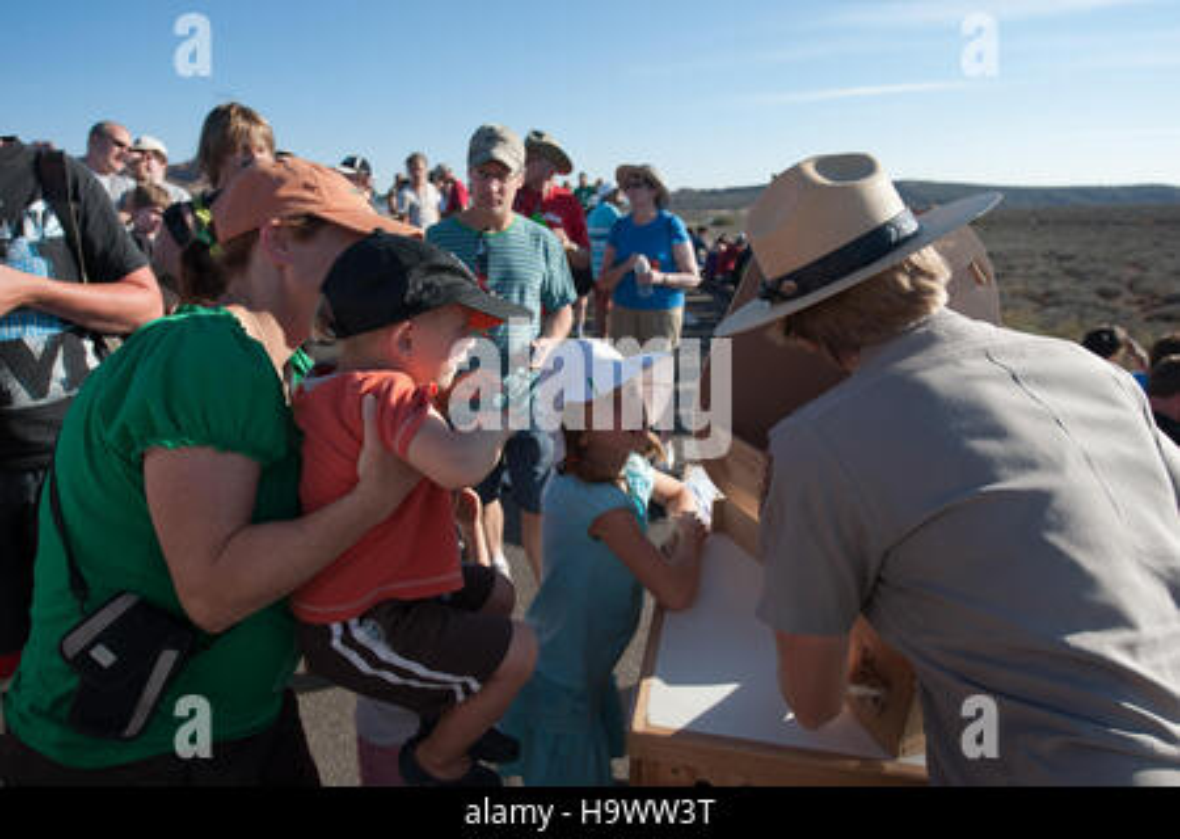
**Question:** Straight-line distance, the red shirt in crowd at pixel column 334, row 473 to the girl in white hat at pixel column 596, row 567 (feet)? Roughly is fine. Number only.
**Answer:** 2

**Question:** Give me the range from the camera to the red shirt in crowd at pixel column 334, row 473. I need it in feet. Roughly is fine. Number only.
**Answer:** 4

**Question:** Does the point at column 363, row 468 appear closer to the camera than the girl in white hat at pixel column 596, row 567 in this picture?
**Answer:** Yep.

